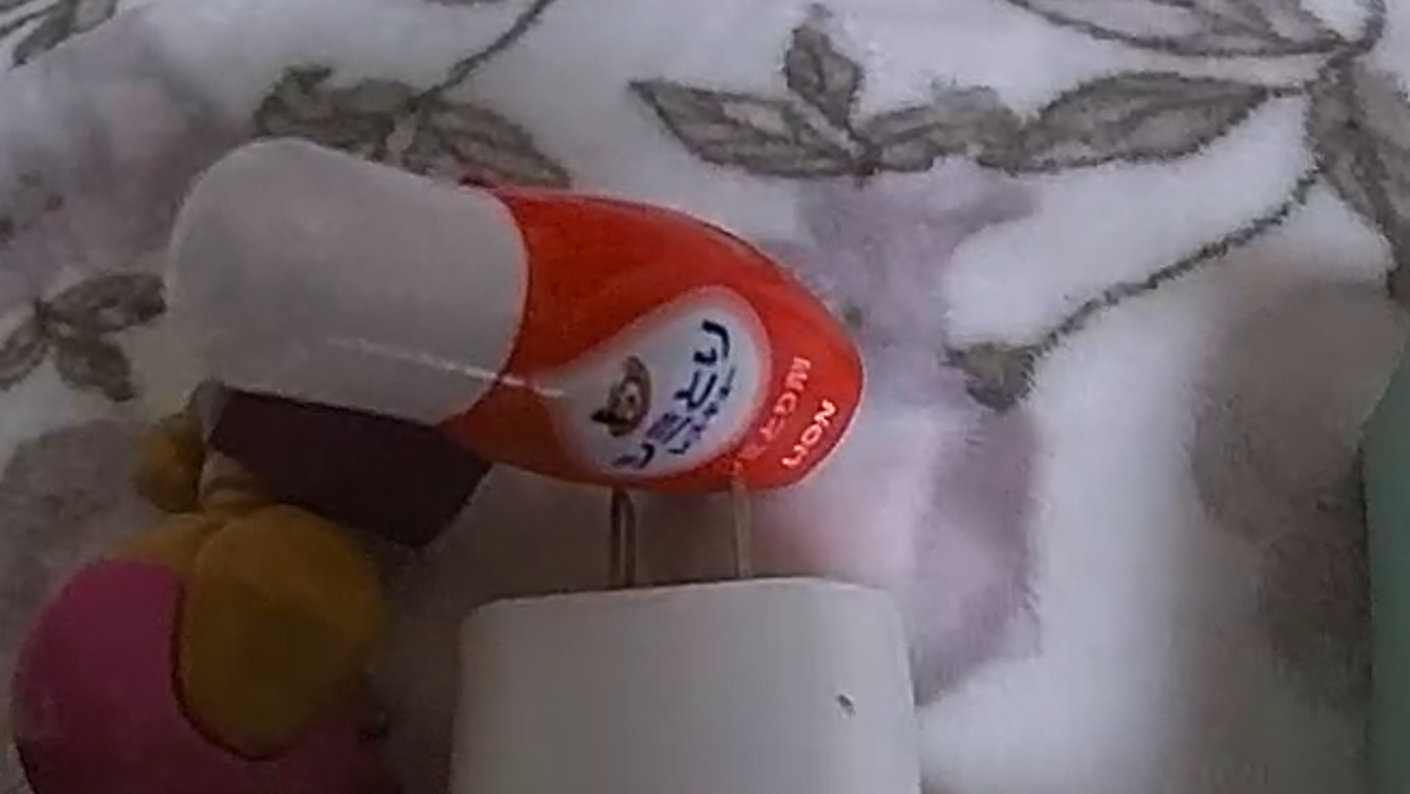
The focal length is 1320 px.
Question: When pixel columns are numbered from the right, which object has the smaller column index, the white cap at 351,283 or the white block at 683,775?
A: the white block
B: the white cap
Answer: A

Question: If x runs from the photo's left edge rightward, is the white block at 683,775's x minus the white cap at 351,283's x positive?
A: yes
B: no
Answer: A

